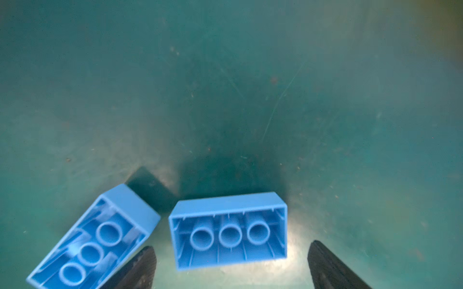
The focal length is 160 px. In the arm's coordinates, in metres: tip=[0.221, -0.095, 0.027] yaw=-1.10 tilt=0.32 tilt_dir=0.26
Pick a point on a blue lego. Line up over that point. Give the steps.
Blue lego: at (224, 230)
Going straight down, the gripper lands at: (226, 248)
Error right in the picture ≈ -0.001 m
Error up in the picture ≈ 0.009 m
Picture right, in the arm's axes = (cos(yaw), sin(yaw)) = (cos(-1.10), sin(-1.10)) = (0.454, -0.891)
Picture up, in the arm's axes = (-sin(yaw), cos(yaw)) = (0.891, 0.454)
Move = error right × picture right + error up × picture up = -0.001 × (0.454, -0.891) + 0.009 × (0.891, 0.454) = (0.008, 0.005) m
Target = tip + move = (0.221, -0.095) + (0.008, 0.005) = (0.229, -0.090) m
Length of the move = √(0.008² + 0.005²) = 0.009 m
Lined up already (within 0.02 m)? 0.009 < 0.02, so yes
